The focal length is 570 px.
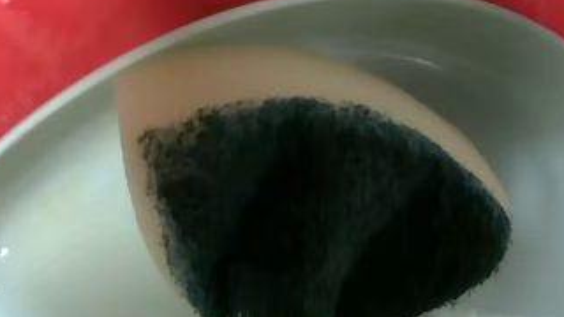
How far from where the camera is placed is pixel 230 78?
0.077m

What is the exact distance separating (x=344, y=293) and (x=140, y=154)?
33mm

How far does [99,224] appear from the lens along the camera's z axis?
0.307 feet

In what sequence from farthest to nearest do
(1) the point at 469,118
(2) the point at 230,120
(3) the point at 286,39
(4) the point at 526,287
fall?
1. (4) the point at 526,287
2. (1) the point at 469,118
3. (3) the point at 286,39
4. (2) the point at 230,120

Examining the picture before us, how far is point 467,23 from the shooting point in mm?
101

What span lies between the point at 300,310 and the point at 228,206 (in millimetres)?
16

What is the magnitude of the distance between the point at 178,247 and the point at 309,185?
1.8 cm

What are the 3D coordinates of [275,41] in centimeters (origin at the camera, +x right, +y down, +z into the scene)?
(-0.1, -1.9, 9.0)

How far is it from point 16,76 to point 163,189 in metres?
0.042

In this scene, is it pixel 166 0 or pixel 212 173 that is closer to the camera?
pixel 212 173

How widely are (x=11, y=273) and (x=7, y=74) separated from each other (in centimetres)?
3.2

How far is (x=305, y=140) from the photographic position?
7.1 centimetres

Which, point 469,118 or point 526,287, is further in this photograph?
point 526,287

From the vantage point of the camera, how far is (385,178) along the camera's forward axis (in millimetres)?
76

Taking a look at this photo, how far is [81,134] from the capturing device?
8.9cm

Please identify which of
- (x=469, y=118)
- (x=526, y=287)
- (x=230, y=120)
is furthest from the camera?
(x=526, y=287)

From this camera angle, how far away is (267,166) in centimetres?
7.1

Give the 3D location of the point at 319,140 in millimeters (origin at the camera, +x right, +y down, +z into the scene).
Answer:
(5, -2, 72)

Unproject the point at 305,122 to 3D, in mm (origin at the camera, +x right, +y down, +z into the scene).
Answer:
(3, -5, 71)

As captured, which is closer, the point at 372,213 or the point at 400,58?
the point at 372,213

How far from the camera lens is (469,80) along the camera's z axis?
110mm

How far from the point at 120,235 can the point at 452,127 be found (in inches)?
2.61

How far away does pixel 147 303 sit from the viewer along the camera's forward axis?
100mm
